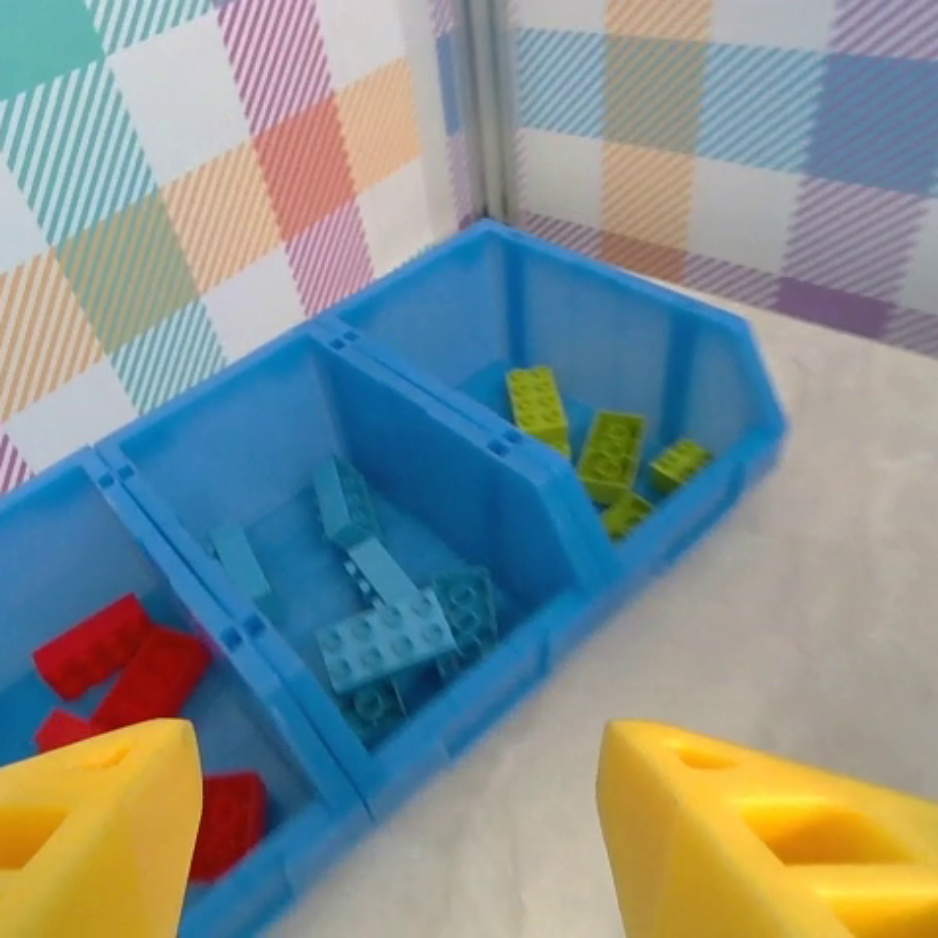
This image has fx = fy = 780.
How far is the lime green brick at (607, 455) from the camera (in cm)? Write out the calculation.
Physical span ≈ 3.5 cm
Endpoints: (582, 449), (637, 464)
Span in the image = √((637 - 582)² + (464 - 449)²) = 57 px
Distance = focal length · physical span / span in the image = 780 · 3.5 / 57 = 47.9 cm
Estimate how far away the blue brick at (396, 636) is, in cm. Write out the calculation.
Physical span ≈ 6.1 cm
Endpoints: (327, 663), (443, 619)
Span in the image = √((443 - 327)² + (663 - 619)²) = 124 px
Distance = focal length · physical span / span in the image = 780 · 6.1 / 124 = 38.4 cm
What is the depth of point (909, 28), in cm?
49.3
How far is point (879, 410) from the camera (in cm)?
50.4
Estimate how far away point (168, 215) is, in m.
0.553
